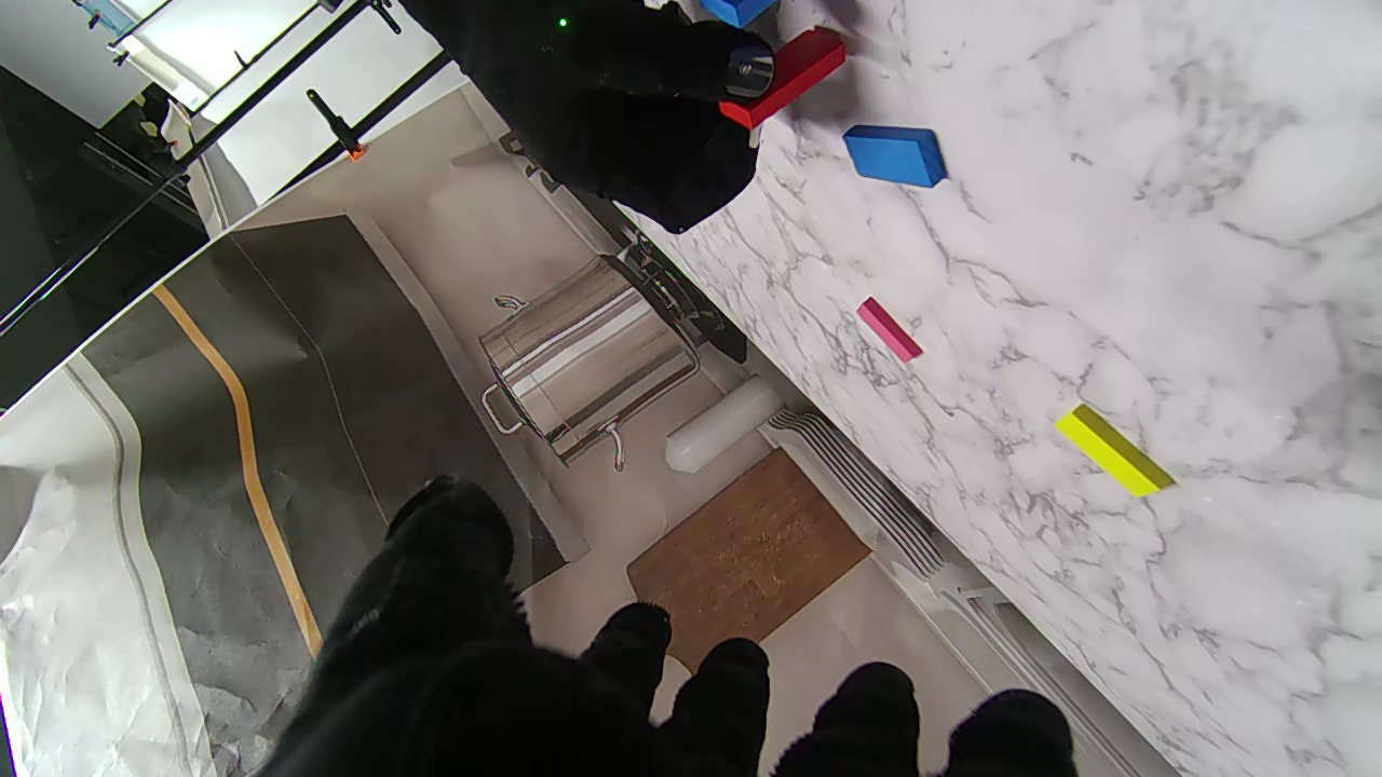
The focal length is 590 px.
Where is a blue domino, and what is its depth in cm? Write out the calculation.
Location: (894, 152)
Endpoints: (893, 180), (897, 127)
Apparent size = √((897 − 893)² + (180 − 127)²) = 53 px
True size ≈ 1.9 cm
Depth = focal length × true size / apparent size = 590 × 1.9 / 53 = 21.2 cm
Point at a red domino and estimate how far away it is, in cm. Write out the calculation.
Location: (894, 336)
Endpoints: (863, 302), (914, 357)
Apparent size = √((914 − 863)² + (357 − 302)²) = 75 px
True size ≈ 4.3 cm
Depth = focal length × true size / apparent size = 590 × 4.3 / 75 = 33.8 cm
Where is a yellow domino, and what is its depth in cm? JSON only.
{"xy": [1106, 446], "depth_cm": 23.9}
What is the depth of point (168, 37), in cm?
312.2
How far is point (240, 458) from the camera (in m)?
0.841
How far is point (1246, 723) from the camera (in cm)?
32.6
